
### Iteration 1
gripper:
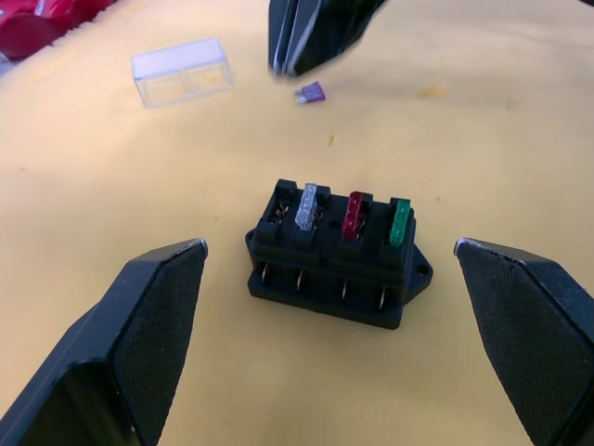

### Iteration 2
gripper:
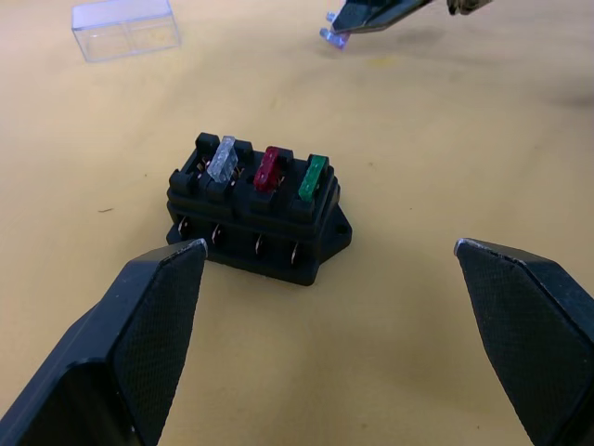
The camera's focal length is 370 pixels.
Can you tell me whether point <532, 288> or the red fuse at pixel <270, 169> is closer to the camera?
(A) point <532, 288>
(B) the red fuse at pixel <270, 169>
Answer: (A) point <532, 288>
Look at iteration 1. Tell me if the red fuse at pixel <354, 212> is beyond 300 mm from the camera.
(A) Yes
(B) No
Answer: (B) No
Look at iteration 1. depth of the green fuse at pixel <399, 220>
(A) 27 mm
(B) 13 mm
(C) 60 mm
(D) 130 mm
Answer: (D) 130 mm
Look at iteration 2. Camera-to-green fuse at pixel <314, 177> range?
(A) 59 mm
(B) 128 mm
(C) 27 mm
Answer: (B) 128 mm
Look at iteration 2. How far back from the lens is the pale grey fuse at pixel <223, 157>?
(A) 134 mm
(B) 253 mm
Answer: (A) 134 mm
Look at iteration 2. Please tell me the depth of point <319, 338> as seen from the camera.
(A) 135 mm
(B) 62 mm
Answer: (A) 135 mm
